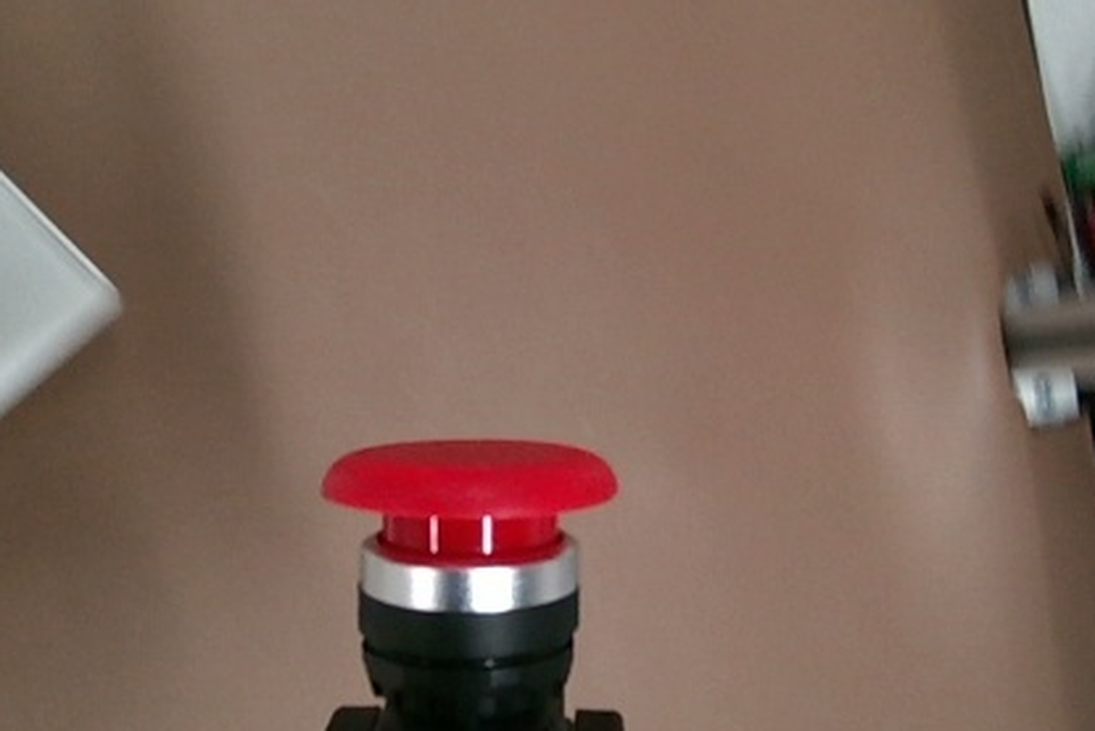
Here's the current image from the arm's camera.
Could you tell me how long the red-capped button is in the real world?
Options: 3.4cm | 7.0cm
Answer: 3.4cm
